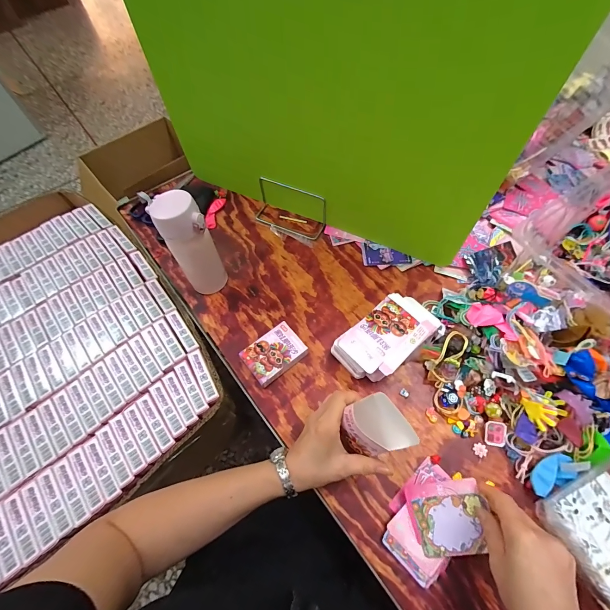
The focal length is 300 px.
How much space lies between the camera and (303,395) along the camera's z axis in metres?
0.475

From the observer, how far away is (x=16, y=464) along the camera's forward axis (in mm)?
428

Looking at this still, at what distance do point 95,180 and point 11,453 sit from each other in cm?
79.2

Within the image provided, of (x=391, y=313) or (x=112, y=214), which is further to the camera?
(x=112, y=214)

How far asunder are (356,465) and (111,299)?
49.8 centimetres

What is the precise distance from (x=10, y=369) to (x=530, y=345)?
2.690ft

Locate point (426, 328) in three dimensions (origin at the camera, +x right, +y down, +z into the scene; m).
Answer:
(0.186, 0.036, 0.464)

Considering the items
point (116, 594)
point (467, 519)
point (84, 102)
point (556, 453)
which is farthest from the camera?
point (84, 102)

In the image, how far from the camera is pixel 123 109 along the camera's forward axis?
5.831ft

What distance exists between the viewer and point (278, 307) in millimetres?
554

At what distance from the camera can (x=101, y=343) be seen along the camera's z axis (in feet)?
1.699

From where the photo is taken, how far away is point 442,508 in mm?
372

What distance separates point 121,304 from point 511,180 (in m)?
0.790

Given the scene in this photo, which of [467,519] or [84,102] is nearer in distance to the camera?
[467,519]

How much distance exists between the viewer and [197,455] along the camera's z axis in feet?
1.646

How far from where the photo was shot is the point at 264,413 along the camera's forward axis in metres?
0.465

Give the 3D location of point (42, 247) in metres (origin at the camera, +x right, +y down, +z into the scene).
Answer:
(-0.513, -0.112, 0.592)

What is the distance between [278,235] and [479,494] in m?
0.530

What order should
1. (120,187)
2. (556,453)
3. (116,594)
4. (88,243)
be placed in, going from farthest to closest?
(120,187) → (88,243) → (556,453) → (116,594)

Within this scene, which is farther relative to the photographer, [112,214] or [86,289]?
[112,214]

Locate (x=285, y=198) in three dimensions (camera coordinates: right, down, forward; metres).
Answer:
(-0.042, -0.229, 0.655)

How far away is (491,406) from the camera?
434mm

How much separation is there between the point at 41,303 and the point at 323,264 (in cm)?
53.6
